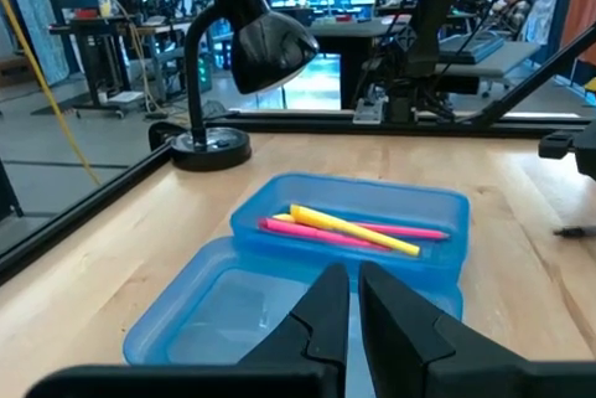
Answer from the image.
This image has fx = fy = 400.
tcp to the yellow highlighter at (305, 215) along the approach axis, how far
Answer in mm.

304 mm.

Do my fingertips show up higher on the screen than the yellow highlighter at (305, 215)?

No.

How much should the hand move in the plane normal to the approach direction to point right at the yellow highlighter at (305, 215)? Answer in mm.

17 mm to the left / 101 mm down.

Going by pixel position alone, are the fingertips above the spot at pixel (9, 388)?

Yes.

